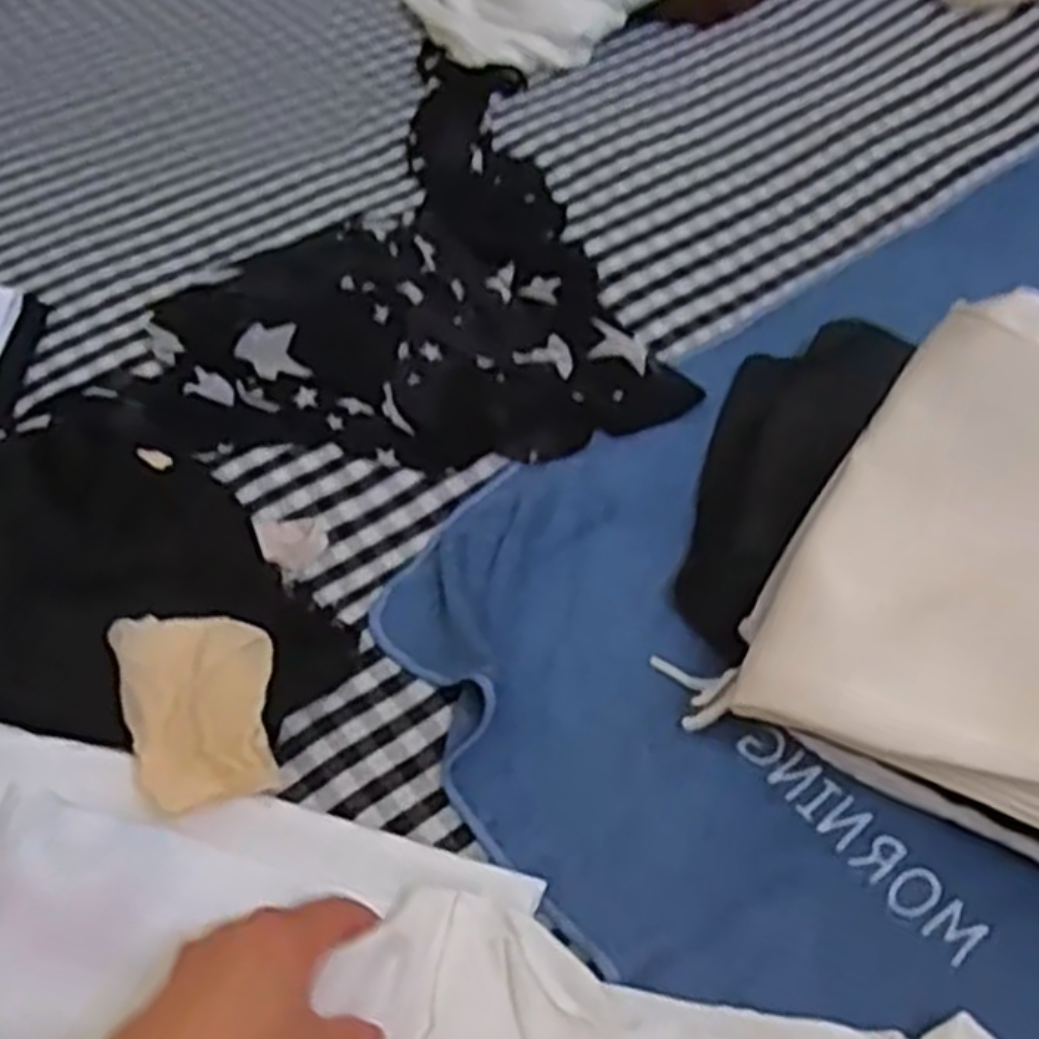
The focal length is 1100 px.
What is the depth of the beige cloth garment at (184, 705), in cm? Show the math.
Opposite edges: (184, 618), (184, 815)
Physical span ≈ 10.5 cm
Span in the image = 815 − 618 = 197 px
Distance from the camera = focal length × physical span ÷ span in the image = 1100 × 10.5 ÷ 197 = 58.6 cm
